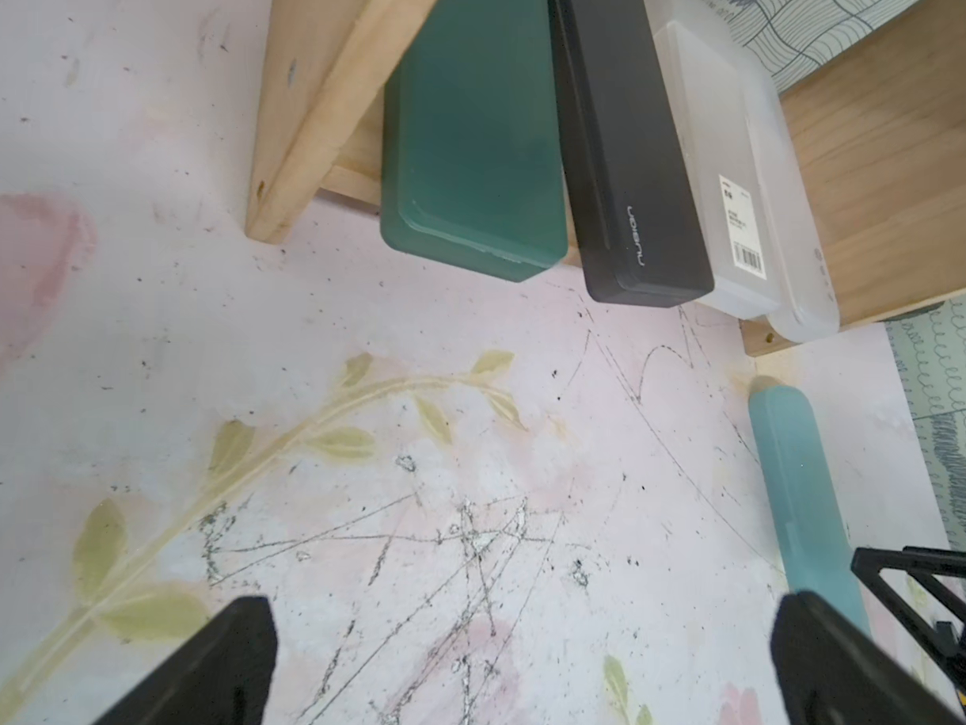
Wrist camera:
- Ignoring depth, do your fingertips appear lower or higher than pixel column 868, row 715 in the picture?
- Higher.
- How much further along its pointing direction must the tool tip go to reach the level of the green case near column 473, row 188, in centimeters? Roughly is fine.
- Approx. 13 centimeters.
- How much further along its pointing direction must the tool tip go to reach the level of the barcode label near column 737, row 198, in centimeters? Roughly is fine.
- Approx. 25 centimeters.
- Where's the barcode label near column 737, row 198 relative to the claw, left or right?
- Right.
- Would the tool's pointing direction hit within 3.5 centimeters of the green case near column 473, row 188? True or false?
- False.
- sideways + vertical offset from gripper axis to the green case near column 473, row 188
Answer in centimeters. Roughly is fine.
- Left 2 centimeters, up 4 centimeters.
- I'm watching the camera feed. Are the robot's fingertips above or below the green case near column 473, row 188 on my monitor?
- Below.
